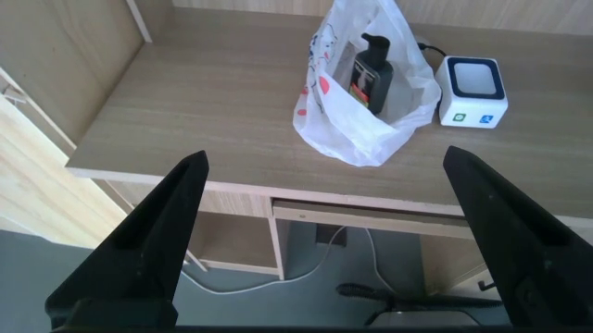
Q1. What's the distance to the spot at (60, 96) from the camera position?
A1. From where the picture was taken, the spot at (60, 96) is about 47.5cm away.

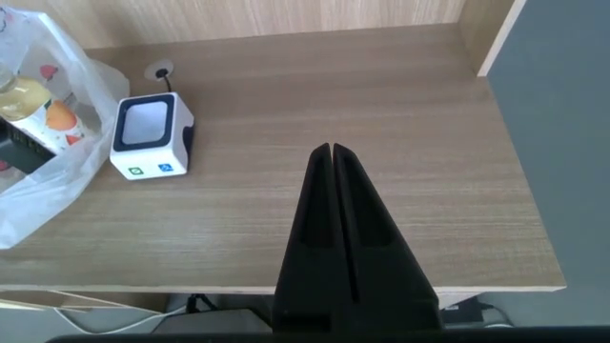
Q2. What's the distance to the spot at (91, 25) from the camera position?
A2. From where the picture was taken, the spot at (91, 25) is about 59.2cm away.

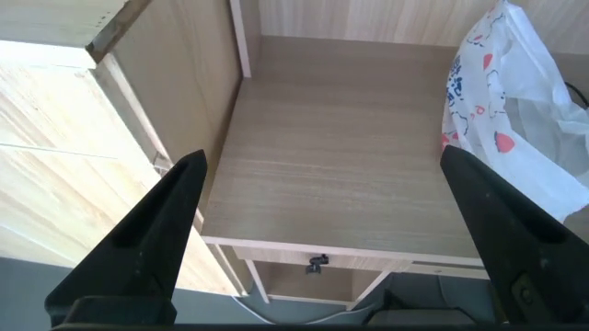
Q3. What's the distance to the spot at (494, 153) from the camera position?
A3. From where the picture was taken, the spot at (494, 153) is about 39.9cm away.

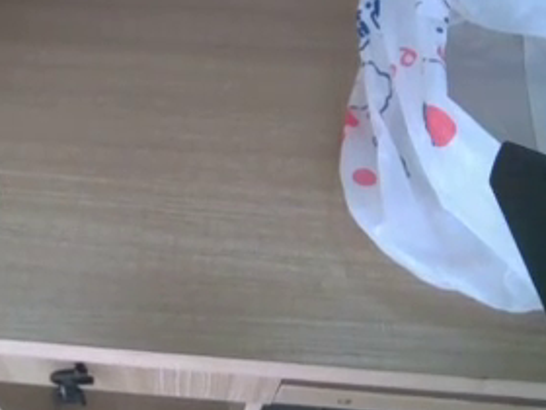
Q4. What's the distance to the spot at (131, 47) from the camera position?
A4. From where the picture was taken, the spot at (131, 47) is about 53.8cm away.

